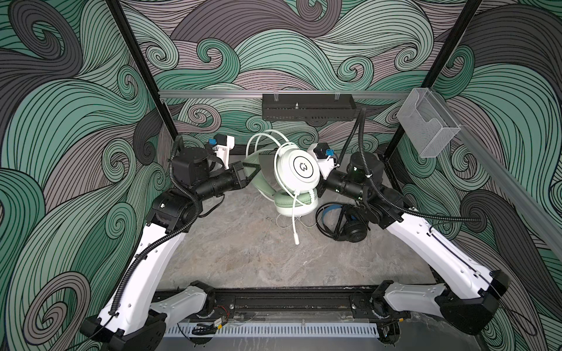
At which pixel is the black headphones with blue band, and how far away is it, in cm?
(347, 230), 86.7 cm
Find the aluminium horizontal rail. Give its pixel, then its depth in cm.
(163, 95), 97.2 cm
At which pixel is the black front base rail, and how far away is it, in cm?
(340, 302), 76.7 cm
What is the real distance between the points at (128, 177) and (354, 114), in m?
0.951
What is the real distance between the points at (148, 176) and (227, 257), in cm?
49.6
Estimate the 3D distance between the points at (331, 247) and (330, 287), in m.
0.150
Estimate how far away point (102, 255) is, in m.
0.694
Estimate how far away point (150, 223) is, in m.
0.406
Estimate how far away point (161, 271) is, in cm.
40.4
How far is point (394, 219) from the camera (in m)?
0.445
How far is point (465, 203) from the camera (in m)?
0.775
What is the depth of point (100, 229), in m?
0.689
